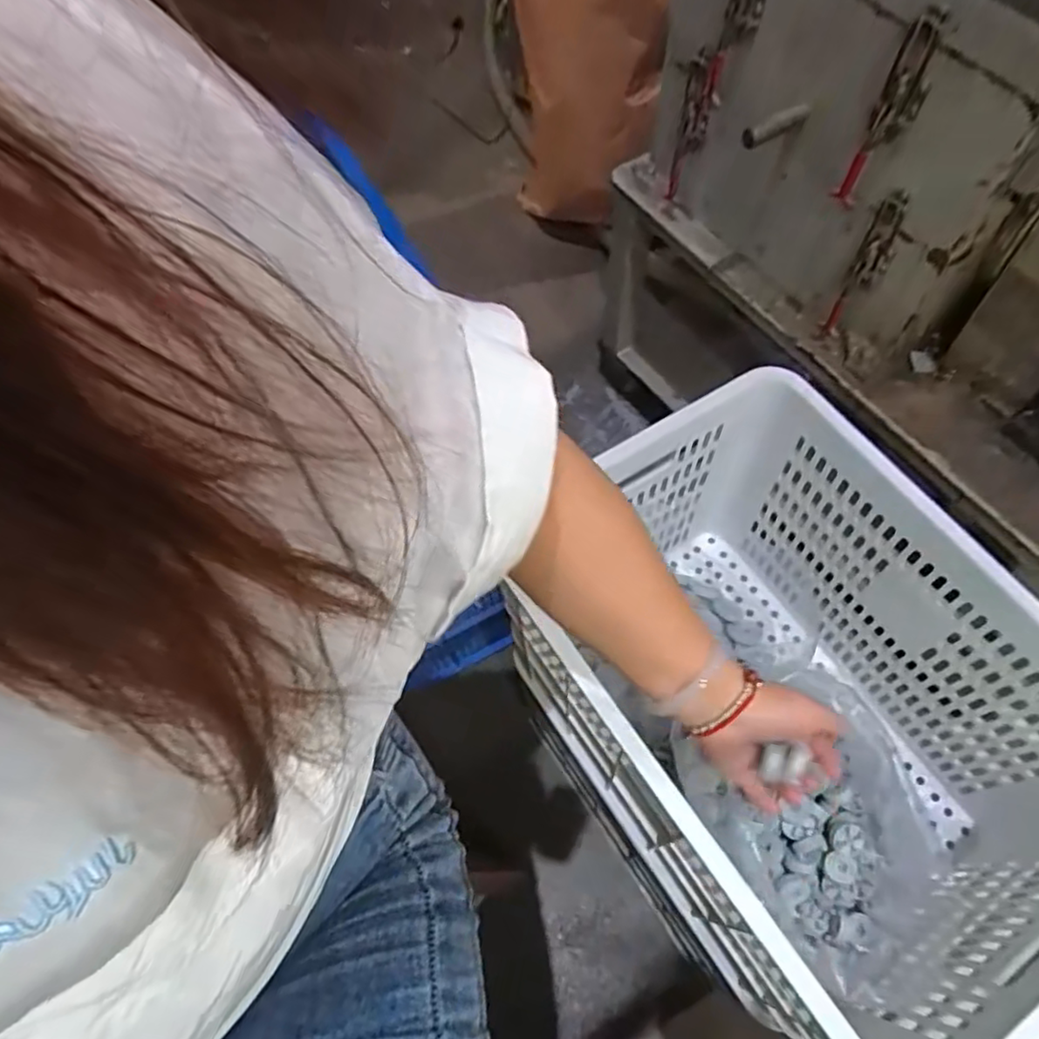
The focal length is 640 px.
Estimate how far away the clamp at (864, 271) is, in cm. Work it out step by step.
Edge pixels: (900, 190), (830, 335)
Actual size ~ 19.6 cm
Size in pixels = sqrt((900 - 830)**2 + (335 - 190)**2) = 161 px
Depth = focal length * actual size / size in pixels = 640 * 19.6 / 161 = 77.9 cm
